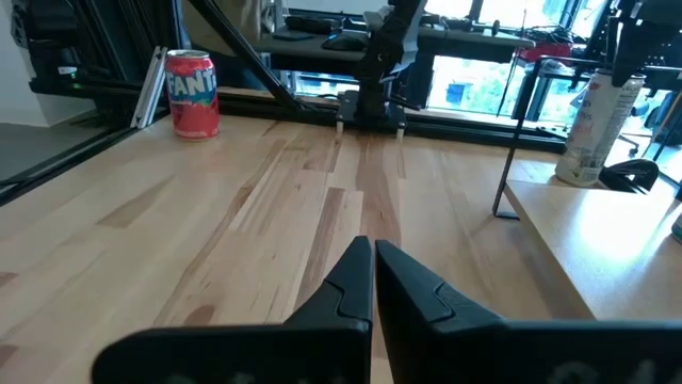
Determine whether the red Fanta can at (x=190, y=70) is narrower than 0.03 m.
No
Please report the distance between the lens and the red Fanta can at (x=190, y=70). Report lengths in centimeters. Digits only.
46.6
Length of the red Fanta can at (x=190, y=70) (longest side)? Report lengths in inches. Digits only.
4.9
